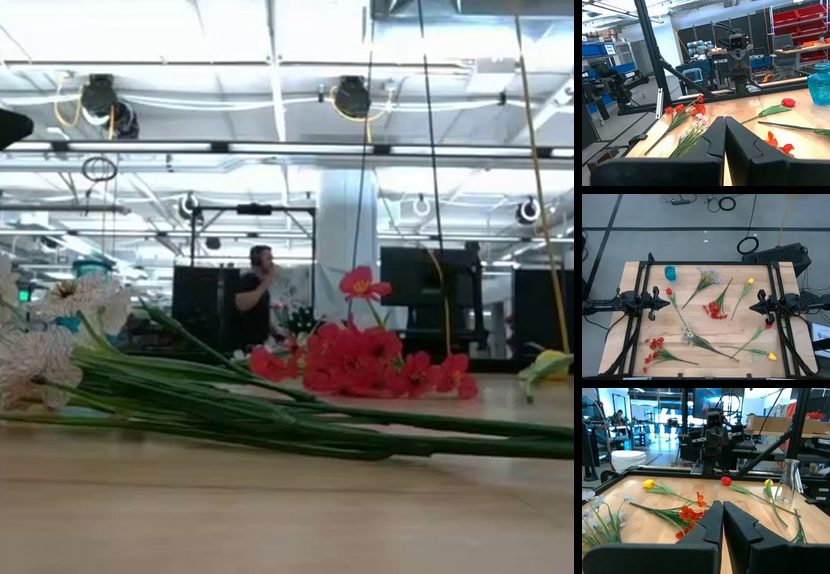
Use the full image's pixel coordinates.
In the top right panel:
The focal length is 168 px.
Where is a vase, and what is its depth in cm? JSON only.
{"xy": [824, 83], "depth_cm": 50.5}
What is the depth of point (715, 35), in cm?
489.1
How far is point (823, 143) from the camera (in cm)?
36.6
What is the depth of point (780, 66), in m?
3.47
